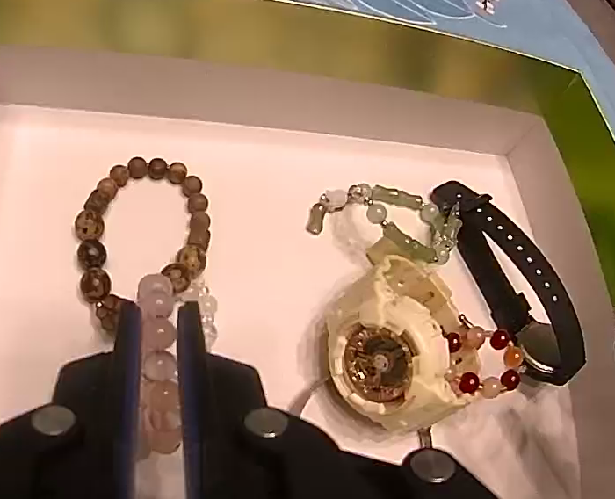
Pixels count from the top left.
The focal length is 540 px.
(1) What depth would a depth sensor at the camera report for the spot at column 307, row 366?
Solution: approx. 20.0 cm
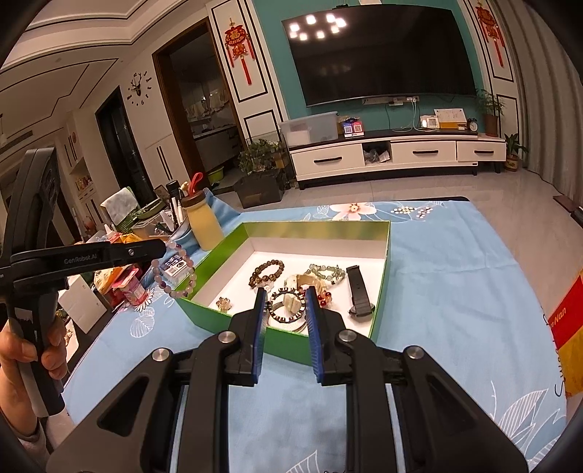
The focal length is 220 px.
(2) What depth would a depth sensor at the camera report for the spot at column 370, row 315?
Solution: approx. 26.1 cm
